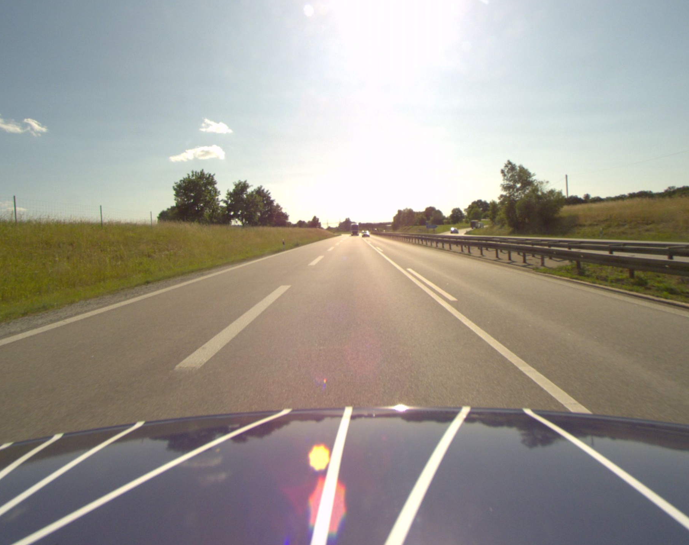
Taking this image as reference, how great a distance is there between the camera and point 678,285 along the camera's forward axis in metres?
7.89

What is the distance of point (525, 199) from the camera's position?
46775 mm

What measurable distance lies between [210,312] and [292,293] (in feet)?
7.59

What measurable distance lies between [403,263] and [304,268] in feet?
15.9

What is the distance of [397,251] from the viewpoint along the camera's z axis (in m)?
25.4

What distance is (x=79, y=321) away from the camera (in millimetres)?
7338

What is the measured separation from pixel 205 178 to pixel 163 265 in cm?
2537

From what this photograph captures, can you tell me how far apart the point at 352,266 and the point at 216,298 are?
25.4 ft

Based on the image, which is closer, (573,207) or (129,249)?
(129,249)

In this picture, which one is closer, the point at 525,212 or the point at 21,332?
the point at 21,332

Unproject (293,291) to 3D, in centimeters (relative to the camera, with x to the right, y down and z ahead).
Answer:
(-144, 49, 999)

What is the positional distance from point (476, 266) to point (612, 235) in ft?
89.0

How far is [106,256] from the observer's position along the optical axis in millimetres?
16377

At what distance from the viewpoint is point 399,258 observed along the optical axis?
64.0ft

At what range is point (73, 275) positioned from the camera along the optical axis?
13.0 metres

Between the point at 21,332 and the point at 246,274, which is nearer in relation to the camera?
the point at 21,332

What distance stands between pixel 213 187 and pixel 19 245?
28799 mm

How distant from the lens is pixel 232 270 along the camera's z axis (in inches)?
616

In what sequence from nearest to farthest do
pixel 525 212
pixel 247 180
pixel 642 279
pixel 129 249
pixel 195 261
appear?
pixel 642 279, pixel 129 249, pixel 195 261, pixel 525 212, pixel 247 180

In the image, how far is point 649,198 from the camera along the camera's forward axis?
129 feet

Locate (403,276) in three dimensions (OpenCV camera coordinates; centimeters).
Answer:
(203, 11, 1210)

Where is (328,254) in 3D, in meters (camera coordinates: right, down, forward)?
(-1.09, -1.24, 23.51)

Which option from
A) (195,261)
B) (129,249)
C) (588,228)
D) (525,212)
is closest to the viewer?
(129,249)
